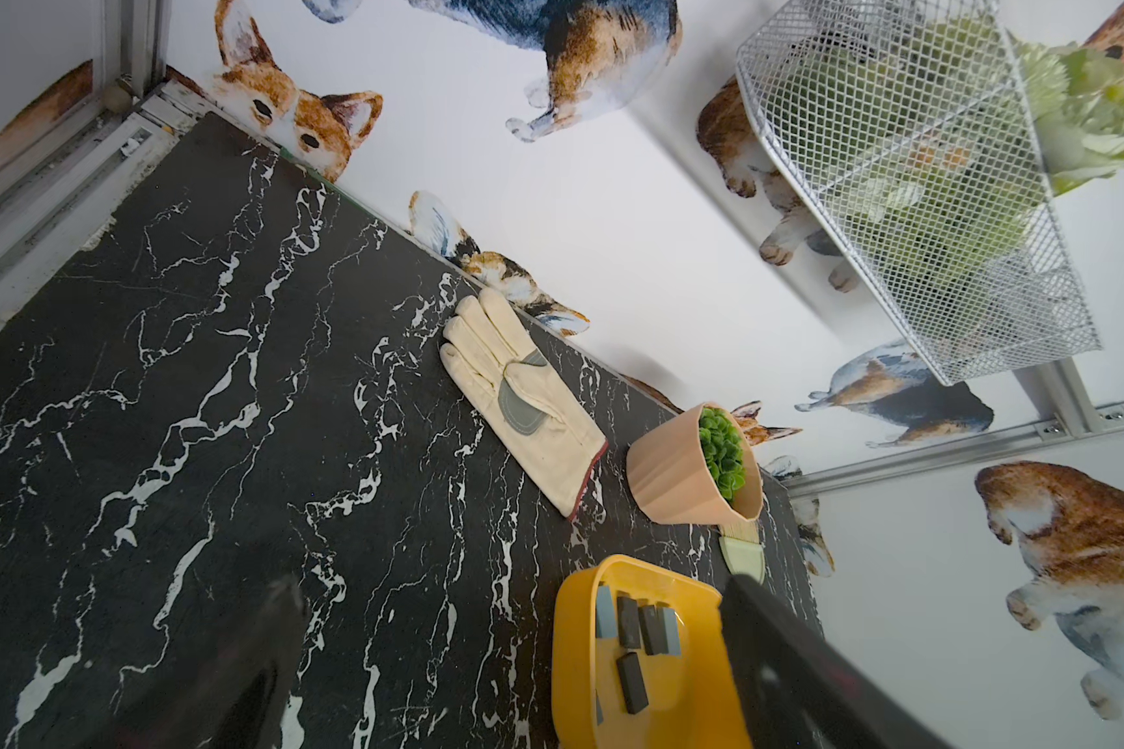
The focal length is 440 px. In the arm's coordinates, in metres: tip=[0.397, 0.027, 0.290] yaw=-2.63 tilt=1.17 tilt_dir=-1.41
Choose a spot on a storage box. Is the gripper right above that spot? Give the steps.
Storage box: at (571, 645)
Spot straight below the gripper: (238, 637)
Gap right in the image ~ 0.255 m
Gap up in the image ~ -0.003 m
Image right, in the arm's axes = (cos(yaw), sin(yaw)) = (cos(-2.63), sin(-2.63)) = (-0.872, -0.490)
Image up, in the arm's axes = (-sin(yaw), cos(yaw)) = (0.490, -0.872)
Move = gap right * image right + gap up * image up = 0.255 * (-0.872, -0.490) + (-0.003) * (0.490, -0.872) = (-0.224, -0.122) m
Goal = tip + move = (0.397, 0.027) + (-0.224, -0.122) = (0.173, -0.095) m
Distance to move = sqrt((-0.224)**2 + (-0.122)**2) = 0.255 m
Lined up (within 0.02 m)? 0.255 >= 0.02, so no
